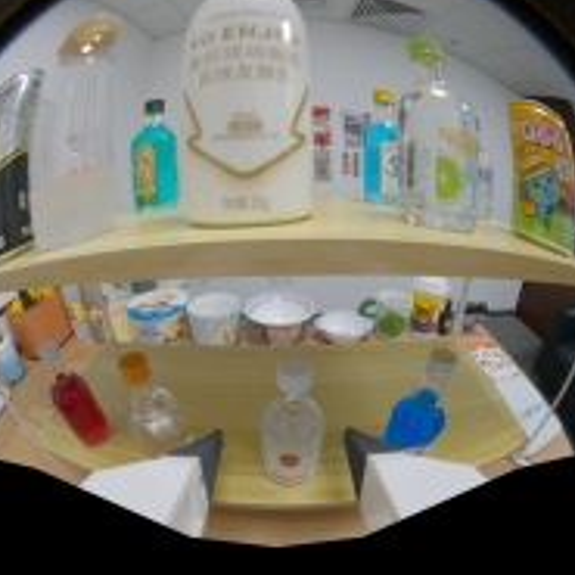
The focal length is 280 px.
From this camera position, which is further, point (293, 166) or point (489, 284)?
point (489, 284)

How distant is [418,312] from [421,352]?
0.334 metres

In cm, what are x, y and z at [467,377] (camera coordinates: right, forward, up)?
(20.4, 24.3, -9.7)

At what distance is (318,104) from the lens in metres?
1.551

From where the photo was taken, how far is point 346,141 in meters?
1.653

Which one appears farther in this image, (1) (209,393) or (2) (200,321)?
(2) (200,321)

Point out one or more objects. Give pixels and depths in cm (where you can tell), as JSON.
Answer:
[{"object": "two-level wooden shelf", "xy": [287, 234], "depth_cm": 7.6}, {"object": "yellow can", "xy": [542, 172]}, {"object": "red bottle", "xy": [76, 405], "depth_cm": 14.2}, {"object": "tall clear jar", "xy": [76, 132]}, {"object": "large white jar", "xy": [247, 101], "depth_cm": 7.0}, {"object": "small orange-capped bottle", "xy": [147, 405], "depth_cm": 13.6}]

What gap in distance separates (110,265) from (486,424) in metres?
0.299

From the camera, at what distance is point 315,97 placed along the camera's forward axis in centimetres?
153.4

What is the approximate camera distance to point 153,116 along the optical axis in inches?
6.64

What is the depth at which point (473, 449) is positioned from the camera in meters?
0.156

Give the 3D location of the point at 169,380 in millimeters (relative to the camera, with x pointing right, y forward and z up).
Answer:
(-124, 254, -97)

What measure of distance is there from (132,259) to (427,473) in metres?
0.123

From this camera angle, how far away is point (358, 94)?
1.514 meters

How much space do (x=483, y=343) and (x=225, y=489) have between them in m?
0.692

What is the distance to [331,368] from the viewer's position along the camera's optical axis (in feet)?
0.903

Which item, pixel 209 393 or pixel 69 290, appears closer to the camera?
pixel 209 393

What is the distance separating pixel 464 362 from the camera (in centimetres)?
27.0
